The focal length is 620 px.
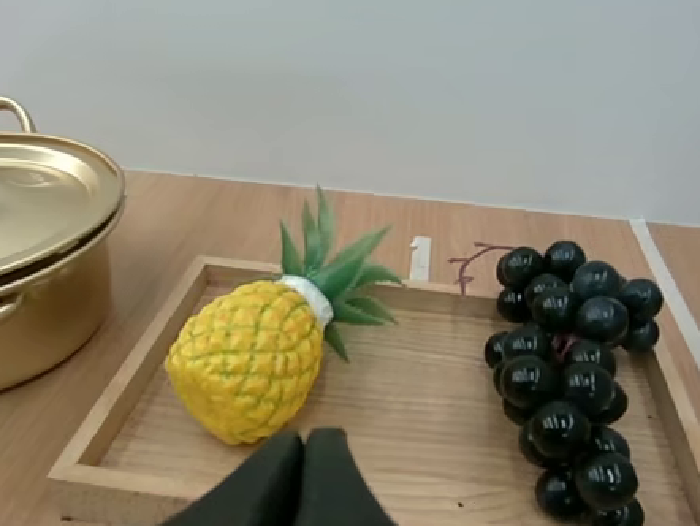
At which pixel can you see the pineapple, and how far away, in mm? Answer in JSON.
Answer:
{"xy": [255, 355], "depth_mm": 237}

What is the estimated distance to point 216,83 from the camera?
0.463 m

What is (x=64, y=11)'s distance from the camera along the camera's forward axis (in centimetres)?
45.1

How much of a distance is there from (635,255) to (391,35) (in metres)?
0.229

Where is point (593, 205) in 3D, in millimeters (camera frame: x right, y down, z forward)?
(188, -45, 469)

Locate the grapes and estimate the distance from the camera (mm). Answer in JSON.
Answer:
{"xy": [574, 365], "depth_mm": 234}

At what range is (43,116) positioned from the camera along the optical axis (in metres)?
0.500

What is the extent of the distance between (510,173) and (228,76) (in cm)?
22.1

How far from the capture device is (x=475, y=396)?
0.962 feet

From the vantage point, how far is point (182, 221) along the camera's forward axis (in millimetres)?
446

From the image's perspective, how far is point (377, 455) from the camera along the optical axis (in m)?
0.262

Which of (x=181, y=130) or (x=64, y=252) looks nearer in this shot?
(x=64, y=252)

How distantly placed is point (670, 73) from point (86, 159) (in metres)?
0.376

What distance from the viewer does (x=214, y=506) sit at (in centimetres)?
8.1

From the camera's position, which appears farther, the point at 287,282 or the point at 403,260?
the point at 403,260

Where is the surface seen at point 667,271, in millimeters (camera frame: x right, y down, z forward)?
(217, 6, 409)

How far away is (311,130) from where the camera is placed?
472 millimetres

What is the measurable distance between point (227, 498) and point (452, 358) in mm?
243

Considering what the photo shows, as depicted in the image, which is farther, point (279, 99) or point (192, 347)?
point (279, 99)
